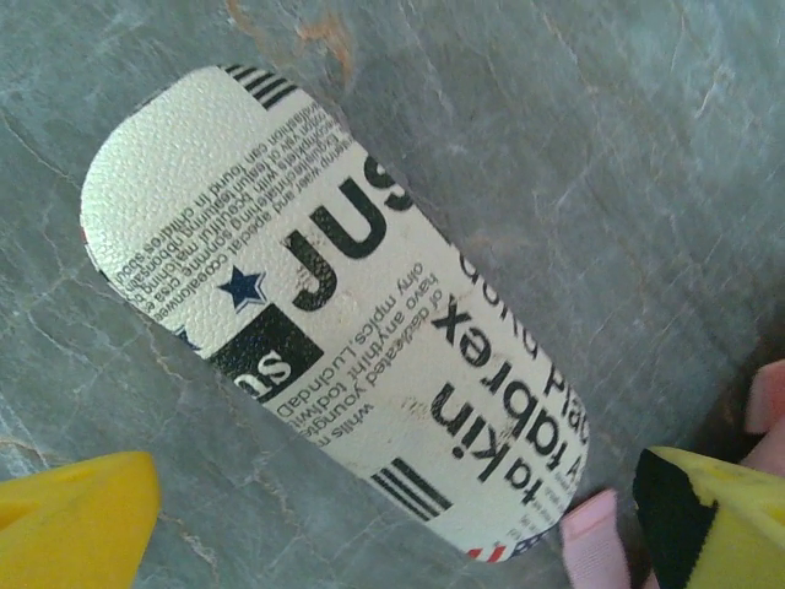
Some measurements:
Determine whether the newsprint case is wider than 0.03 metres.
yes
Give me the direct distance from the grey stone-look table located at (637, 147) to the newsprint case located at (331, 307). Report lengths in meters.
0.131
